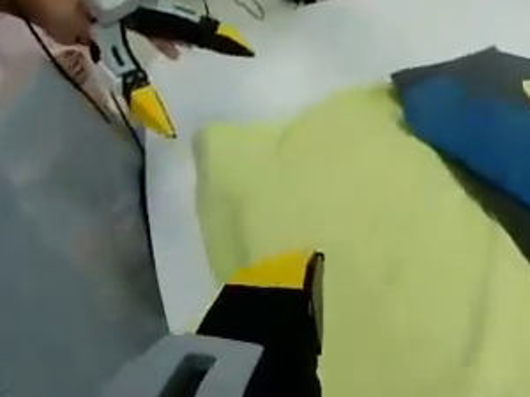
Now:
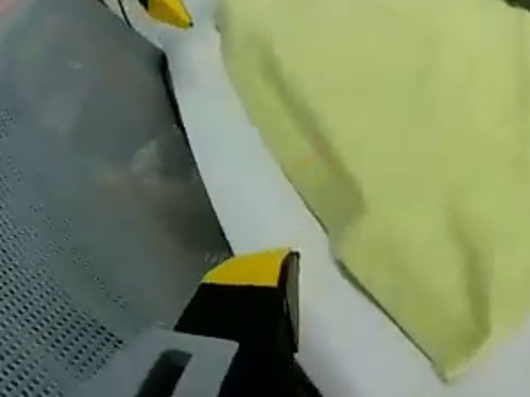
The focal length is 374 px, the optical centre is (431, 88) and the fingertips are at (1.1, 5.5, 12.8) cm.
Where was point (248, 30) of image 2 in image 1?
[222, 181]
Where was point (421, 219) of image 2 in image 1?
out of view
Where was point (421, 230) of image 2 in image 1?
out of view
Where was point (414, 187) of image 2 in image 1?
out of view
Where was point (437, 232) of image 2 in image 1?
out of view
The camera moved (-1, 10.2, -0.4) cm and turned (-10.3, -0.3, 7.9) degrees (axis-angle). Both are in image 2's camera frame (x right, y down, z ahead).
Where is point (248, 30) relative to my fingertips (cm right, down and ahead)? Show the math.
Match in image 1: (222, 181)
Lens distortion: too large to triangulate
Estimated depth ≈ 29.2 cm
Right of the camera ≈ -15.7 cm
Down from the camera ≈ -5.0 cm
From the fingertips = (right, down, depth) − fingertips = (-15.7, -5.0, 29.2) − (1.1, 5.5, 12.8) = (-16.8, -10.5, 16.4) cm
Would closing now pinch that exact spot? no
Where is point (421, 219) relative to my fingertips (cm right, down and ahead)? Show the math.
Match in image 1: out of view, so can't triangulate
Estimated depth ≈ 15.1 cm
Right of the camera ≈ -0.4 cm
Down from the camera ≈ 5.6 cm
From the fingertips = (right, down, depth) − fingertips = (-0.4, 5.6, 15.1) − (1.1, 5.5, 12.8) = (-1.5, 0.1, 2.3) cm
Would closing now pinch that exact spot? no
